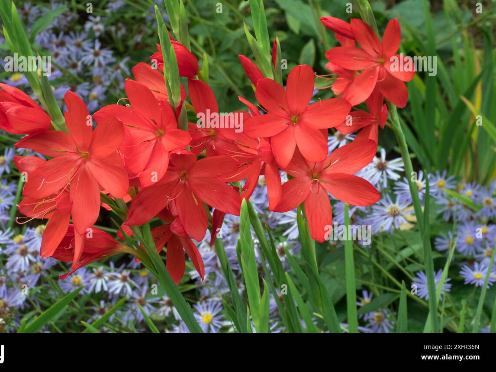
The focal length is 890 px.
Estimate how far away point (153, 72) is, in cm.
43.8
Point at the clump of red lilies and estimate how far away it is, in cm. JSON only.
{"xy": [202, 153], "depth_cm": 43.0}
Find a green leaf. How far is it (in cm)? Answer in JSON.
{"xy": [349, 279], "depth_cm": 53.2}
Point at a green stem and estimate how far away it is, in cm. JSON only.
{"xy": [419, 216], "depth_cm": 46.9}
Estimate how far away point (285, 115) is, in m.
0.412
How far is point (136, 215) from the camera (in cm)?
39.2
